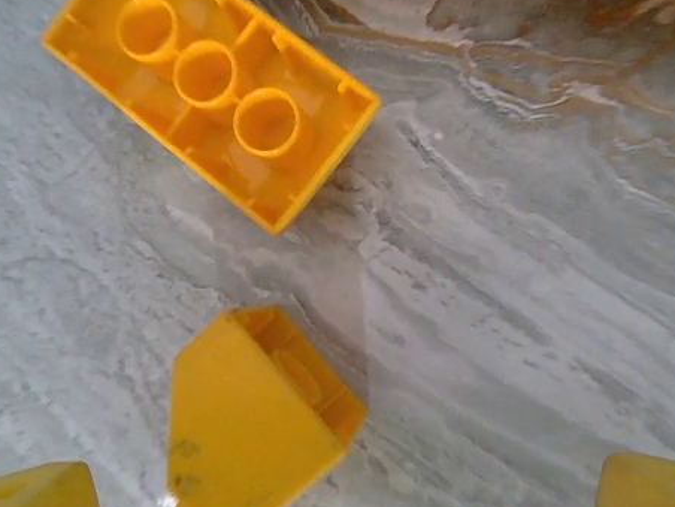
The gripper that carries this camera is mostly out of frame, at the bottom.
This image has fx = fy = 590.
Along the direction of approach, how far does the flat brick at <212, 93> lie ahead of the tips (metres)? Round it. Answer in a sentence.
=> The forward distance from the fingertips along the gripper's axis to the flat brick at <212, 93> is 0.05 m.
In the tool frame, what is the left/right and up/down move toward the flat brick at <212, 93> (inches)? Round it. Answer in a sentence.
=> The alignment correction needed for the flat brick at <212, 93> in gripper coordinates is 1 in to the left and 2 in up.
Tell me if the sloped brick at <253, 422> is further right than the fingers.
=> No
